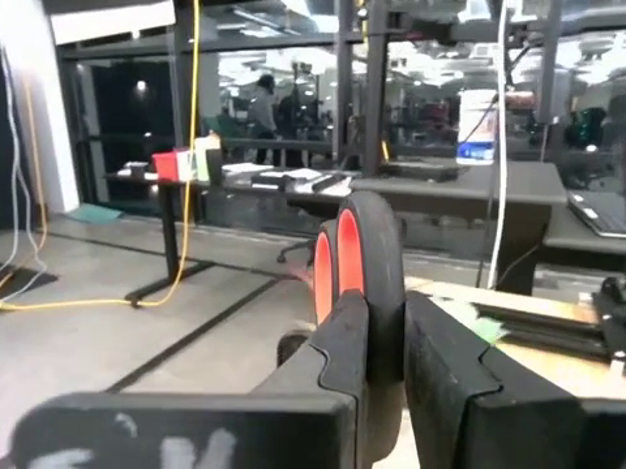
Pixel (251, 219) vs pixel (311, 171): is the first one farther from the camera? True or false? true
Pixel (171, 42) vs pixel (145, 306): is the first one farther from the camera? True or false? true
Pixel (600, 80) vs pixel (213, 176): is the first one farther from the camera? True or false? true
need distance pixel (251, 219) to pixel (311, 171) 1.65 metres
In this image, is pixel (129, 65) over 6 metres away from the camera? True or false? false
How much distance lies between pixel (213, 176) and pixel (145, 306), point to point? 0.96 metres
